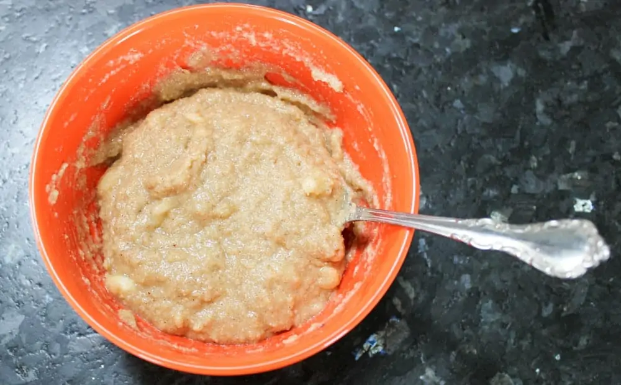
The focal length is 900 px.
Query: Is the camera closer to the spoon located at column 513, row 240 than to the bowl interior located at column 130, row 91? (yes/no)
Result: yes
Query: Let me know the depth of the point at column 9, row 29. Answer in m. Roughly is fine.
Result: about 0.46 metres
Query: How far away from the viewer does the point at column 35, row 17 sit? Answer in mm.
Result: about 463 millimetres
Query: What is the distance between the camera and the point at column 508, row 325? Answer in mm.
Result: about 459 millimetres
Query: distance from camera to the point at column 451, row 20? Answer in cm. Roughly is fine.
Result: about 48 centimetres
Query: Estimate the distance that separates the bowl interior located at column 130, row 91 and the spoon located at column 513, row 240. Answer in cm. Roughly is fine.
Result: about 18 centimetres
